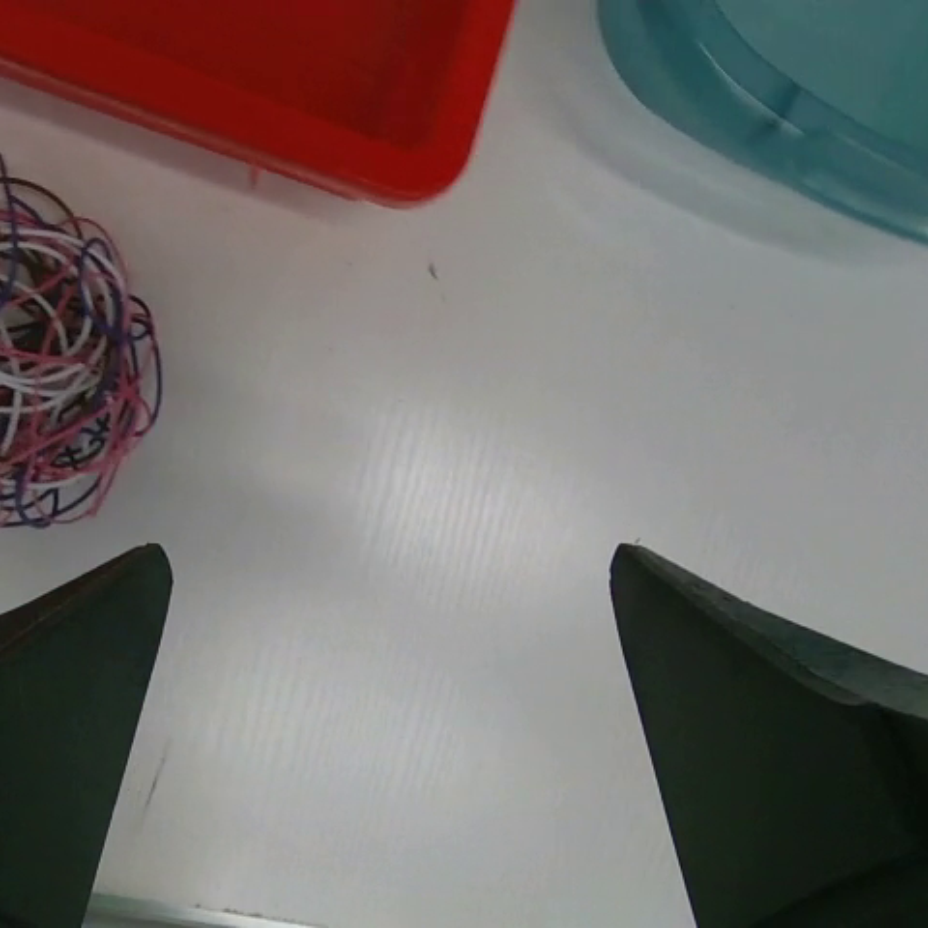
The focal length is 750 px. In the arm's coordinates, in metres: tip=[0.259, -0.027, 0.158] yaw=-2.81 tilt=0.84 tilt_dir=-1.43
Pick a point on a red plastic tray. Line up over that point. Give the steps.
Red plastic tray: pixel (354, 97)
Spot straight below the gripper: (288, 502)
Gap right in the picture ≈ 0.026 m
Gap up in the picture ≈ 0.154 m
Picture right, in the arm's axes = (cos(yaw), sin(yaw)) = (cos(-2.81), sin(-2.81)) = (-0.946, -0.326)
Picture up, in the arm's axes = (-sin(yaw), cos(yaw)) = (0.326, -0.946)
Move = gap right · picture right + gap up · picture up = 0.026 · (-0.946, -0.326) + 0.154 · (0.326, -0.946) = (0.026, -0.154) m
Target = tip + move = (0.259, -0.027) + (0.026, -0.154) = (0.285, -0.181) m
Length of the move = √(0.026² + (-0.154)²) = 0.156 m
Already lined up (within 0.02 m)? 0.156 ≥ 0.02, so no
